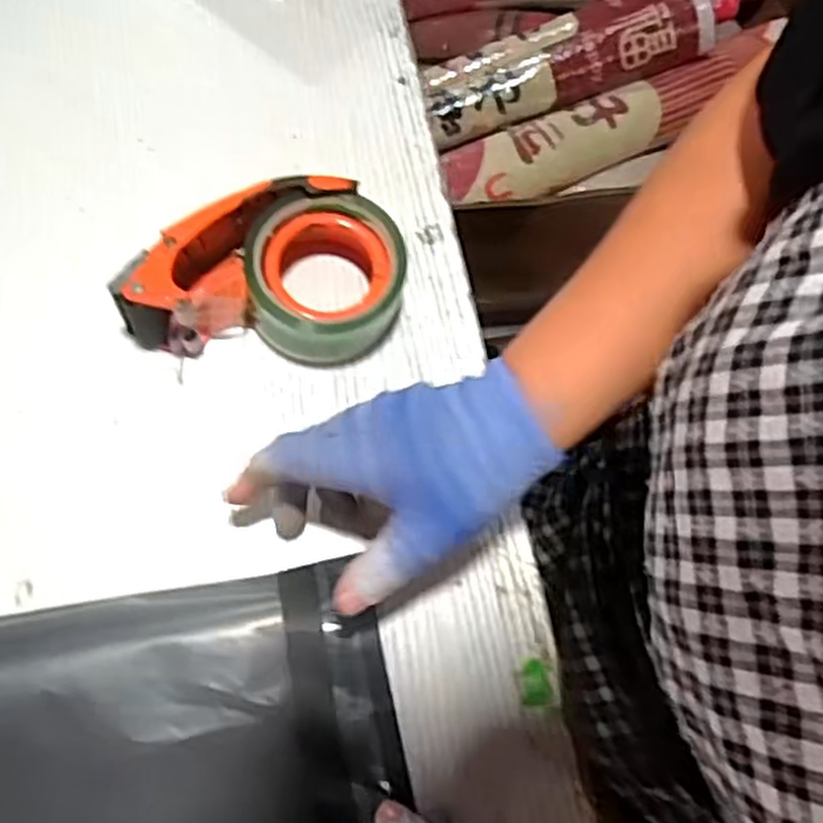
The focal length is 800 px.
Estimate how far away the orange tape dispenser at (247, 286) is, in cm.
48.0
